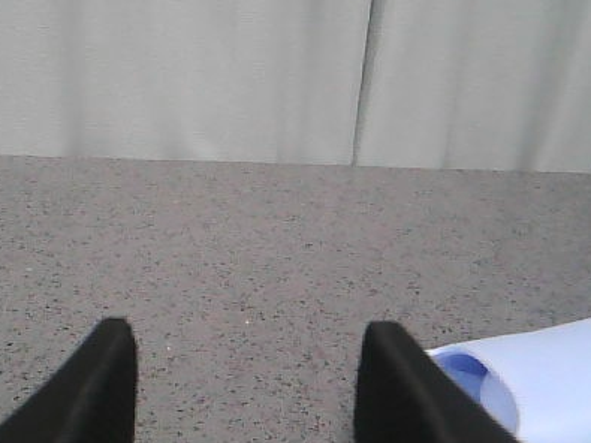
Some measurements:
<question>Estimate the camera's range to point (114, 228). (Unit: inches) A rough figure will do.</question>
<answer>20 in.</answer>
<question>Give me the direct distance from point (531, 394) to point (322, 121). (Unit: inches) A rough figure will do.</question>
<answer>15 in.</answer>
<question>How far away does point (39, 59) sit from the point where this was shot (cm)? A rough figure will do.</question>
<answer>57 cm.</answer>
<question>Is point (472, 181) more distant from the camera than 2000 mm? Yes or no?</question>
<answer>No.</answer>
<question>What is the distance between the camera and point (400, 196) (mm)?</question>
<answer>632 mm.</answer>
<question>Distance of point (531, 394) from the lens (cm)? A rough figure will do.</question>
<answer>32 cm.</answer>
